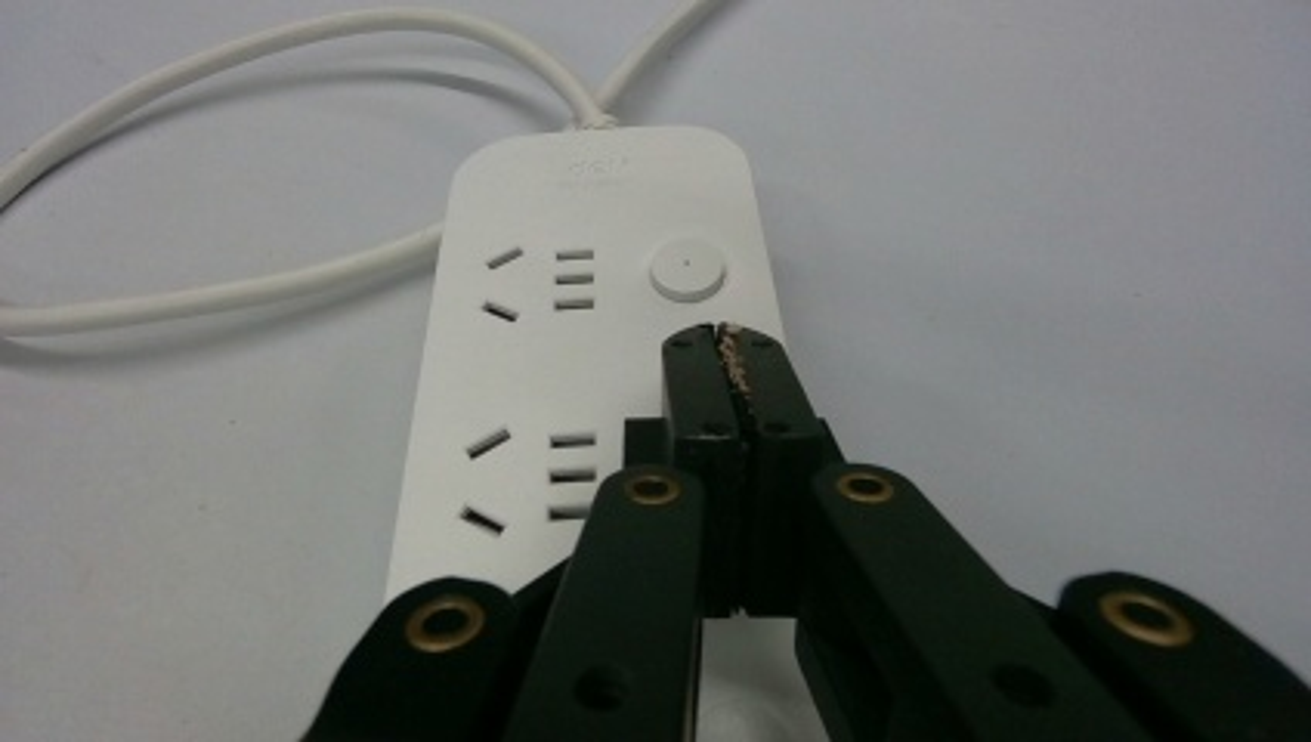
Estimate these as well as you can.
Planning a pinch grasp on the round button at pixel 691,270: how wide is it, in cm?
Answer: 1.4 cm
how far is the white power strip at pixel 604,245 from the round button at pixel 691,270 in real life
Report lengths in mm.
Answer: 19 mm
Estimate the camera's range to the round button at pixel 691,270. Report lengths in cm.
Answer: 12.3 cm
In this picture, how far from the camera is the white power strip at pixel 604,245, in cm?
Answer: 13.0 cm
